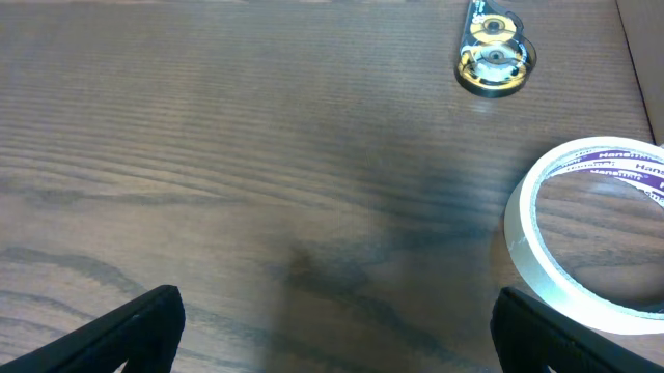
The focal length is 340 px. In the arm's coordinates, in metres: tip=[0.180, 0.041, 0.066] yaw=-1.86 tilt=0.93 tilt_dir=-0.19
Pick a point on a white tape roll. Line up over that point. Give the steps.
White tape roll: pixel (624, 159)
Where the gripper would land: (353, 326)
Error right in the image ≈ 0.140 m
Error up in the image ≈ 0.077 m
Image right, in the arm's axes = (cos(yaw), sin(yaw)) = (cos(-1.86), sin(-1.86)) = (-0.285, -0.958)
Image up, in the arm's axes = (-sin(yaw), cos(yaw)) = (0.958, -0.285)
Move = error right × image right + error up × image up = 0.140 × (-0.285, -0.958) + 0.077 × (0.958, -0.285) = (0.034, -0.156) m
Goal = tip + move = (0.180, 0.041) + (0.034, -0.156) = (0.214, -0.115) m
Length of the move = √(0.034² + (-0.156)²) = 0.160 m
Lined up to begin with (within 0.02 m)? 0.160 ≥ 0.02, so no
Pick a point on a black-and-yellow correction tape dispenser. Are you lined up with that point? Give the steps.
Black-and-yellow correction tape dispenser: pixel (496, 52)
Where the gripper would land: (353, 326)
Error right in the image ≈ 0.095 m
Error up in the image ≈ 0.161 m
Image right, in the arm's axes = (cos(yaw), sin(yaw)) = (cos(-1.86), sin(-1.86)) = (-0.285, -0.958)
Image up, in the arm's axes = (-sin(yaw), cos(yaw)) = (0.958, -0.285)
Move = error right × image right + error up × image up = 0.095 × (-0.285, -0.958) + 0.161 × (0.958, -0.285) = (0.127, -0.137) m
Goal = tip + move = (0.180, 0.041) + (0.127, -0.137) = (0.307, -0.096) m
Length of the move = √(0.127² + (-0.137)²) = 0.187 m
Lined up (within 0.02 m)? 0.187 ≥ 0.02, so no
